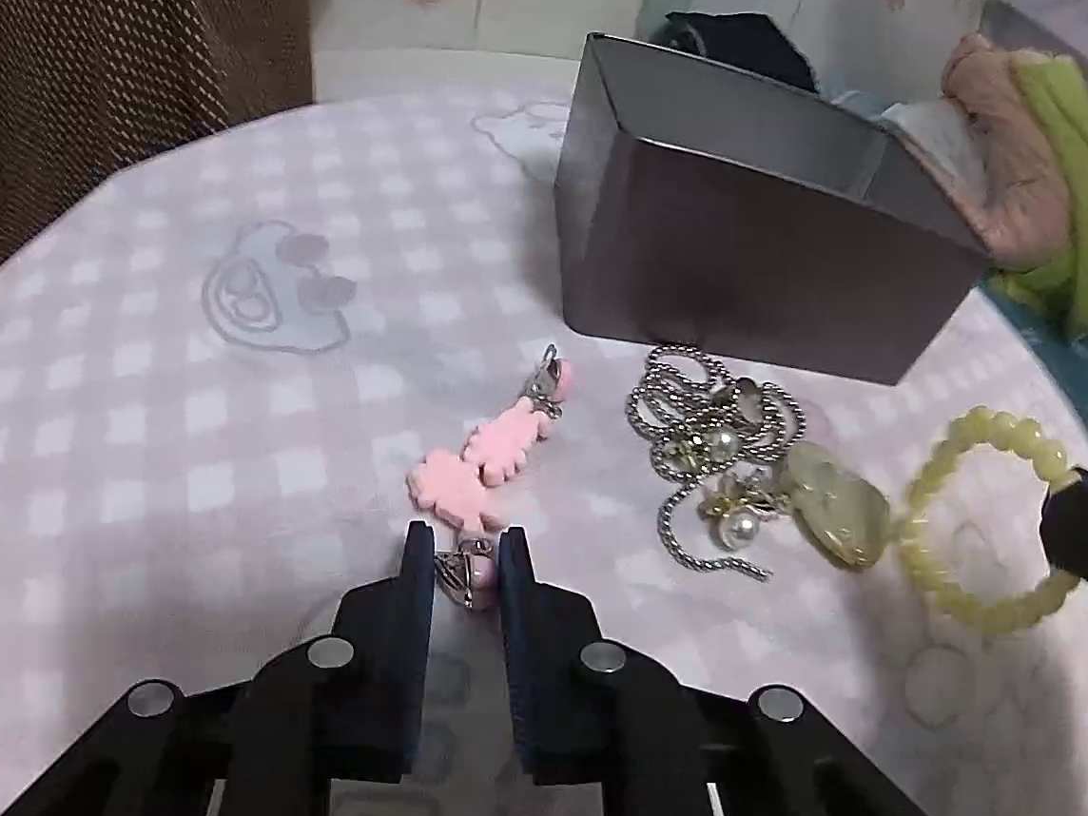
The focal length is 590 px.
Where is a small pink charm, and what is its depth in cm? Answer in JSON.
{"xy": [445, 487], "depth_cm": 13.8}
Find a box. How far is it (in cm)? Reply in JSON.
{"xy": [730, 216], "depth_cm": 13.7}
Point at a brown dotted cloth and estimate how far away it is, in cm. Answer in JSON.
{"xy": [48, 40], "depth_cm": 36.1}
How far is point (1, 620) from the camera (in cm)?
10.2
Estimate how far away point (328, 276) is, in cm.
18.3
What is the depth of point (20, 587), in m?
0.108
